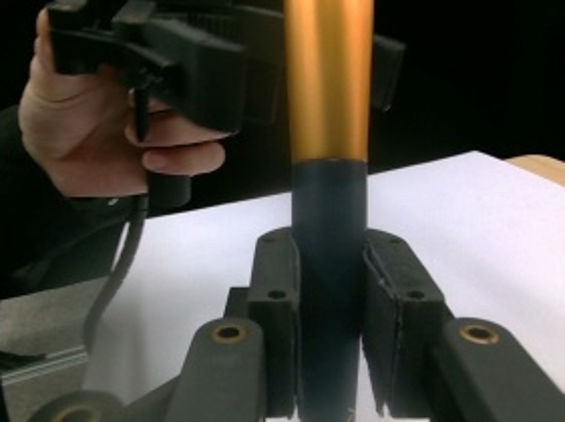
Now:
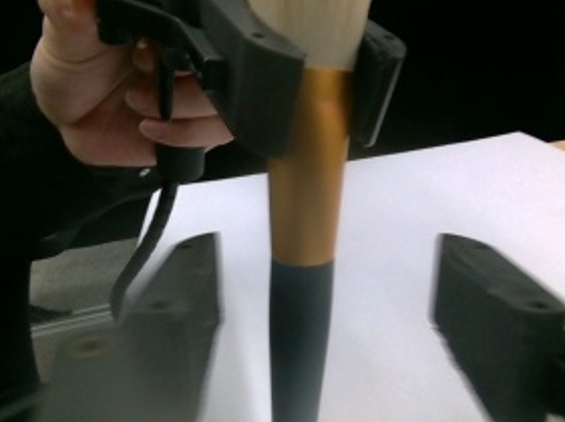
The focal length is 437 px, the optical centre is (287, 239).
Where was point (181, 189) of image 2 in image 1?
[148, 221]
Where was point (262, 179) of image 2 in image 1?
[228, 210]
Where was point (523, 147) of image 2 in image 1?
[480, 165]
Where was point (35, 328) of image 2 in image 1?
[6, 376]
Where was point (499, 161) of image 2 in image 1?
[458, 179]
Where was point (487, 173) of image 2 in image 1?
[448, 191]
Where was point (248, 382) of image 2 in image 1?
hidden
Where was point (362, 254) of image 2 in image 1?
hidden
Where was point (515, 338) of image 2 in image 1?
on the gripper
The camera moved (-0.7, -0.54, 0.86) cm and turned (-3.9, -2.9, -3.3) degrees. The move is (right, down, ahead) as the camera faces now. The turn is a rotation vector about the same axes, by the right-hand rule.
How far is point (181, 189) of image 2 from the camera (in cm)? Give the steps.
Match in image 1: (148, 221)
Lens distortion: small
With the camera's turn undone = (148, 221) rotated by (3.9, 2.9, 3.3) degrees = (173, 184)
Parallax in x = 173 − 181 = -8 px, too small to triangulate
Depth by eye ≈ 54.5 cm
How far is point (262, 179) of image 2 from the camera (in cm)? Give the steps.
Match in image 1: (228, 210)
Lens distortion: small
With the camera's turn undone = (228, 210) rotated by (3.9, 2.9, 3.3) degrees = (253, 177)
Parallax in x = 253 − 262 = -9 px, too small to triangulate
Depth by eye ≈ 54.3 cm
